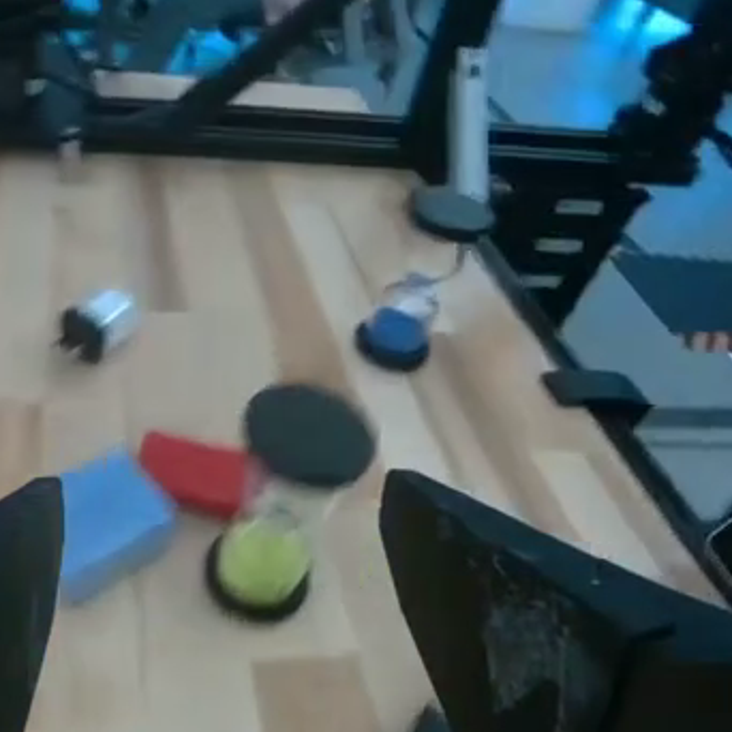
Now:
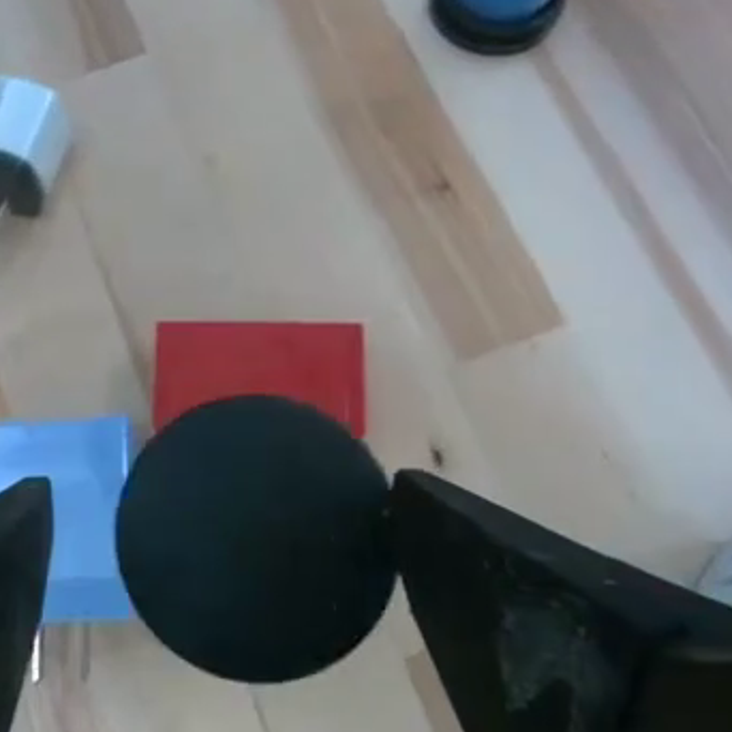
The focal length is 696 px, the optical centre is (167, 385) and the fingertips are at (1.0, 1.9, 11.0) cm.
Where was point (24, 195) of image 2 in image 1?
[94, 347]
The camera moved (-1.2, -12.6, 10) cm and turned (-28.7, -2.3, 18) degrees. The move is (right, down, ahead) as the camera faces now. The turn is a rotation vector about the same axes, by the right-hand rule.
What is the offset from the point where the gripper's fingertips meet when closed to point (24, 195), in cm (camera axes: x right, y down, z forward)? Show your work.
Match in image 1: (94, 347)
Lens distortion: small
Without the rotation = (94, 347) rotated by (28.7, 2.3, -18) degrees = (42, -13)
Parallax in y = -13 - 195 = -208 px
Pixels from centre = -13 - 385 = -398 px
Depth = (focal length * move down - pixels from centre * move ahead) / parallax = (696 * (-12.6) - (-398) * 10) / (-208) = (-8769.6 - (-3980)) / (-208) = -4789.6 / (-208) = 23.0 cm
Right of the camera = (x - centre x) * depth / focal length = (24 - 167) * 23.0 / 696 = -4.7 cm
Down from the camera = (y - centre y) * depth / focal length = (195 - 385) * 23.0 / 696 = -6.3 cm
From the fingertips = (right, down, depth) - fingertips = (-4.7, -6.3, 23.0) - (1.0, 1.9, 11.0) = (-5.7, -8.2, 12.0) cm
Is that point where the fingertips would close? no
